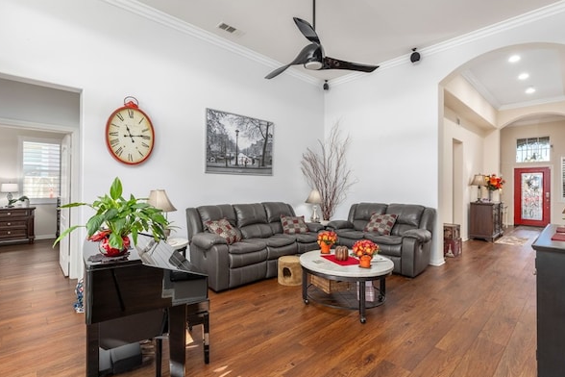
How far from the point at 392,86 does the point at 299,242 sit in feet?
11.3

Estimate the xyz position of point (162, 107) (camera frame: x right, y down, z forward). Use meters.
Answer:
(-1.69, -1.15, 4.00)

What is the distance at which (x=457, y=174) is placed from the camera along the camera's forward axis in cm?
707

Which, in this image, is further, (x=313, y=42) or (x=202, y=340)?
(x=313, y=42)

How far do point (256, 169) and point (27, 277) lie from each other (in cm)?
372

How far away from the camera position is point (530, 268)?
4690mm

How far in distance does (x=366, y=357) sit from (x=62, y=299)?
3349 mm

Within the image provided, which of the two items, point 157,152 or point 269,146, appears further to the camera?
point 269,146

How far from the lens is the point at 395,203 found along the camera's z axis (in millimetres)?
5359

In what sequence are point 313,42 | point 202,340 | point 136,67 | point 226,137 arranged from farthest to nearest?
point 226,137 > point 136,67 > point 313,42 > point 202,340

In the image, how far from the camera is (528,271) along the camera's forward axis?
4.53 m

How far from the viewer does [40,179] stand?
22.3ft

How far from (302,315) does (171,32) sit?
13.5ft

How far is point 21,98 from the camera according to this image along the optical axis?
377 centimetres

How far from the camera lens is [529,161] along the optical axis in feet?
31.2

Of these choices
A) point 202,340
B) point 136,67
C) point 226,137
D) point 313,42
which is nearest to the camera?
point 202,340

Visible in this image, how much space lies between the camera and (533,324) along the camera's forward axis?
2.77 m

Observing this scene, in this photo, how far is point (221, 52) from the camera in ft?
15.3

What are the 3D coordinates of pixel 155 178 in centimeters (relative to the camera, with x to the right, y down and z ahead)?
(-177, -14, 394)

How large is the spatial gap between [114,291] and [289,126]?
186 inches

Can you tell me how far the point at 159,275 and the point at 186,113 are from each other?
318 cm

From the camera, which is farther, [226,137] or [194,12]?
[226,137]

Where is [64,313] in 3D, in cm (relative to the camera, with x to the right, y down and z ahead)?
(-226, 129, 292)
